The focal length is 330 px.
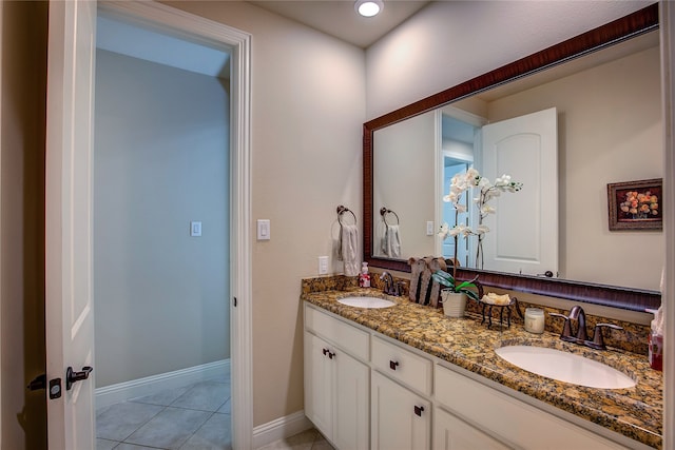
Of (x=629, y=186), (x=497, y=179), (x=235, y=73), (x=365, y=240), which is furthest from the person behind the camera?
(x=365, y=240)

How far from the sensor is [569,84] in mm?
1298

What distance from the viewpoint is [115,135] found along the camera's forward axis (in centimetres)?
234

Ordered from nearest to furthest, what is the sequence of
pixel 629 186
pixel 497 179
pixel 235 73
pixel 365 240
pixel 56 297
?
pixel 56 297 → pixel 629 186 → pixel 497 179 → pixel 235 73 → pixel 365 240

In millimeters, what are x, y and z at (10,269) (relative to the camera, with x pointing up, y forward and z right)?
(-122, 910, -901)

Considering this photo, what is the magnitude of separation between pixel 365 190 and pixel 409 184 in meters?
0.36

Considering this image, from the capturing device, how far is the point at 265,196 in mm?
1893

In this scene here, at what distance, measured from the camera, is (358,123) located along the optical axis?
228 cm

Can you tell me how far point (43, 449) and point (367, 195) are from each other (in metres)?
1.90

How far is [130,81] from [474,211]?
8.21 ft

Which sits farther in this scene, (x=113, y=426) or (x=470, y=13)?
(x=113, y=426)

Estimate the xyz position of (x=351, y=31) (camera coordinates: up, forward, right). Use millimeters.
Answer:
(1233, 2102, 90)

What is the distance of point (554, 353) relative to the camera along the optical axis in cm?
115

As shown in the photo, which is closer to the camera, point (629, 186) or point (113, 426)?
point (629, 186)

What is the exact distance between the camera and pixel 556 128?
1.33 meters

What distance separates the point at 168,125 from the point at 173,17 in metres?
1.08

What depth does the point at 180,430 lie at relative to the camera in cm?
204

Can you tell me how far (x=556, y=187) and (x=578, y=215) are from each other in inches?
5.5

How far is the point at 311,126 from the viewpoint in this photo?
2072mm

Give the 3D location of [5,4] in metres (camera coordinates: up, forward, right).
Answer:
(0.57, 0.85, -0.86)

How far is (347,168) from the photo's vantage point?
223 centimetres

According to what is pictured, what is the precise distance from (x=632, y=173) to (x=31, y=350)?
205 centimetres

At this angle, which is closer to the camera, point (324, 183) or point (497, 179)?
point (497, 179)
